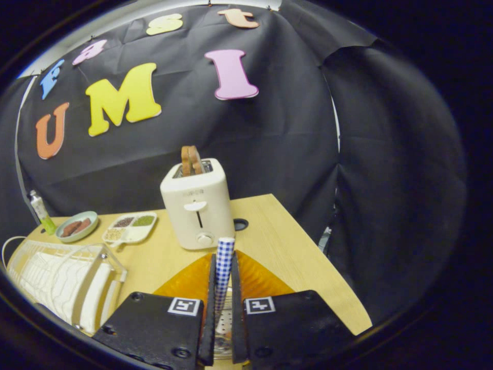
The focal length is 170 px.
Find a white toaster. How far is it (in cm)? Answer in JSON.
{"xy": [195, 193], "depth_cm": 27.1}
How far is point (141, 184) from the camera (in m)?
0.589
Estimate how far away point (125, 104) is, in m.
0.477
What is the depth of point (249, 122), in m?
0.555
